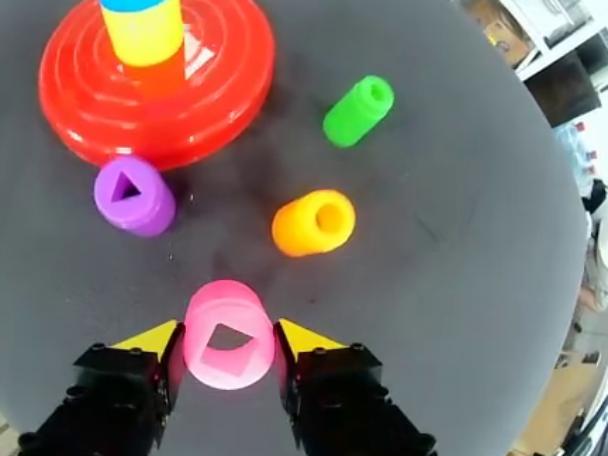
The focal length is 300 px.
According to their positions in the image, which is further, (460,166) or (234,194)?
(460,166)

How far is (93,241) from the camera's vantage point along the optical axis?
14.8 cm

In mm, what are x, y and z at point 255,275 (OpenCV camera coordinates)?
(-29, 29, 179)

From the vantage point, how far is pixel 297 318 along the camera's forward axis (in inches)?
7.30

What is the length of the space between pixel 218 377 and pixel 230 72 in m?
0.164

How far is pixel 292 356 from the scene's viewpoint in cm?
8.7

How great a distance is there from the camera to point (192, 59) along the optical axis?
152 mm

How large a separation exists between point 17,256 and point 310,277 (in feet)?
0.655

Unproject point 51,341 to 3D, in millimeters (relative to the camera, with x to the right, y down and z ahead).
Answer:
(-159, 79, 132)

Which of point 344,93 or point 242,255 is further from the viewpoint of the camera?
point 344,93

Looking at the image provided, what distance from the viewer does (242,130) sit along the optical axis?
18.0cm

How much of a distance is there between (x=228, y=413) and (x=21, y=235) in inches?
7.29

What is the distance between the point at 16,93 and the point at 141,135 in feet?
0.448

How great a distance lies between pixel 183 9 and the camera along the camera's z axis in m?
0.153

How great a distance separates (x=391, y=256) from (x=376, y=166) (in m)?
0.066

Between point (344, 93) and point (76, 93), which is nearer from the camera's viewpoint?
point (76, 93)

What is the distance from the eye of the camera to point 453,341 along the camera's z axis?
0.229 meters

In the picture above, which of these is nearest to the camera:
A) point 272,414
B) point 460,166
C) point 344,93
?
point 272,414

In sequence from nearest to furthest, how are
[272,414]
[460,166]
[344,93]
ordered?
[272,414]
[344,93]
[460,166]

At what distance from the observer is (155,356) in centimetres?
7.5

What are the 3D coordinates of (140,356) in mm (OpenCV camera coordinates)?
(-46, 39, 72)

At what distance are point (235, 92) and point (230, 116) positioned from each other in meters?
0.016

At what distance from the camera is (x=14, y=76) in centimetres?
12.7
